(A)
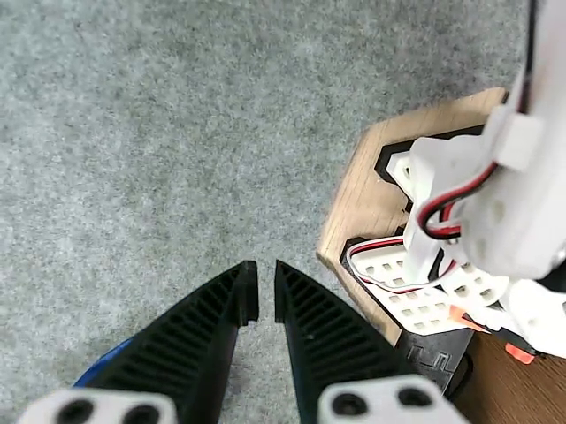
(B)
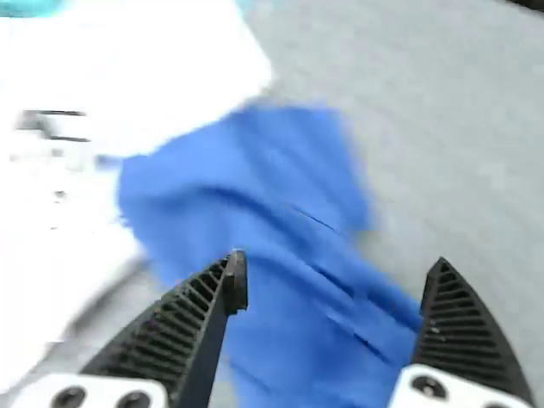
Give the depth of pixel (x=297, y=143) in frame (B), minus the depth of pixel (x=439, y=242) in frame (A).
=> 129 millimeters
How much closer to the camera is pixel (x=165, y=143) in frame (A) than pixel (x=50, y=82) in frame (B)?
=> 72 millimeters
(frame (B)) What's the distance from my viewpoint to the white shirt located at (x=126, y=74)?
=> ~288 millimeters
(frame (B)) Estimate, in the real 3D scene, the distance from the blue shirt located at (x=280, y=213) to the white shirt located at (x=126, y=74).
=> ~157 millimeters
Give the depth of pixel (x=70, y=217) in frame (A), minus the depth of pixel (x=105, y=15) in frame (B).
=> -82 millimeters
